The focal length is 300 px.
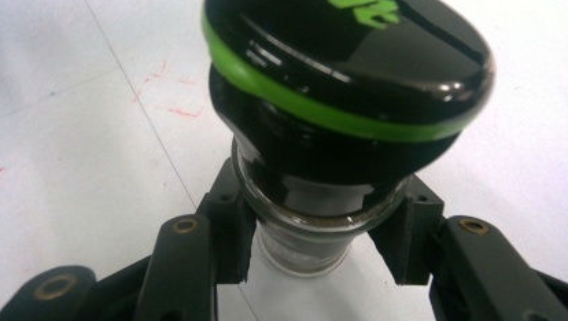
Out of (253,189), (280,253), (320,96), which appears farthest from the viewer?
(280,253)

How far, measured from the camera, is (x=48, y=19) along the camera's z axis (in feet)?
0.694

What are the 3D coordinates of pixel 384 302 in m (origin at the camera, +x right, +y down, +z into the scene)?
(0.042, 0.059, 0.124)

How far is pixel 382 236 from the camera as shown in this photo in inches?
3.47

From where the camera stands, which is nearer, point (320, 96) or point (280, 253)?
point (320, 96)

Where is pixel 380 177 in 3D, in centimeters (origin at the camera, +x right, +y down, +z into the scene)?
(1.7, 0.3, 5.1)

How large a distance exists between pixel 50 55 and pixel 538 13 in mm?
336

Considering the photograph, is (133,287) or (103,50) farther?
(103,50)

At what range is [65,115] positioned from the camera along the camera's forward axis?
0.171m

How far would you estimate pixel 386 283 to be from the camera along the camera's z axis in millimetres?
127

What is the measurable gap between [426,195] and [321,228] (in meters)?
0.031

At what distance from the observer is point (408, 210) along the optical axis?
0.244ft

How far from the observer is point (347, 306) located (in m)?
0.123

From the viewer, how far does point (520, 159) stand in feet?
0.508

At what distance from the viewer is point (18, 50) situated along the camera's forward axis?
197 mm

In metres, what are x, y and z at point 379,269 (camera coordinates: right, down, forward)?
(0.042, 0.048, 0.130)

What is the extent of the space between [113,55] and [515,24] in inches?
10.77

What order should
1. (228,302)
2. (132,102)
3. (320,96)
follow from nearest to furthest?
(320,96) → (228,302) → (132,102)

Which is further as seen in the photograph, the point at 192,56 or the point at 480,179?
the point at 192,56

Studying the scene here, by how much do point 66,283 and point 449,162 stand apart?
0.162m

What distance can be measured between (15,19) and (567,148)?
1.176 ft

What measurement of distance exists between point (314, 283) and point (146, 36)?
19.0cm

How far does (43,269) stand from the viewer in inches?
5.16
